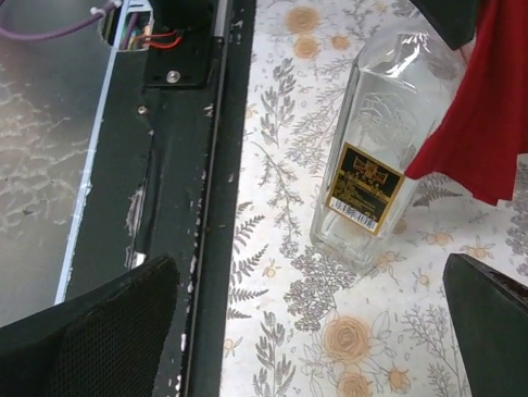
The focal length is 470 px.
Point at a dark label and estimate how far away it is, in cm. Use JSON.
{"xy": [366, 181], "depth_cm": 31.5}
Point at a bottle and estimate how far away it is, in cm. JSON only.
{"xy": [407, 69], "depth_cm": 25.8}
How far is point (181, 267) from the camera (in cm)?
44.4
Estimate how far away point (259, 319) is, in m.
0.422
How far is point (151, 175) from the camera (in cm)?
48.0
